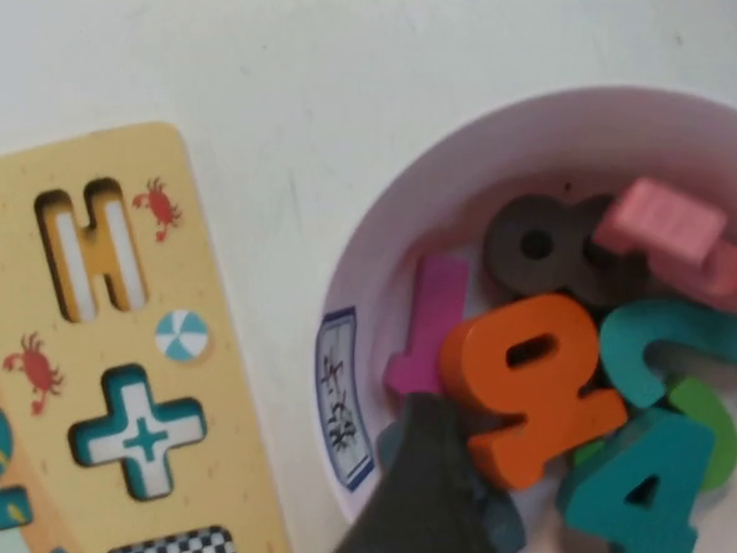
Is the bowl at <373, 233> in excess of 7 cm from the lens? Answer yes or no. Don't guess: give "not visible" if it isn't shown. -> Yes
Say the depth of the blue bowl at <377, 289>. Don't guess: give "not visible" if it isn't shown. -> not visible
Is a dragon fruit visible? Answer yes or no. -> No
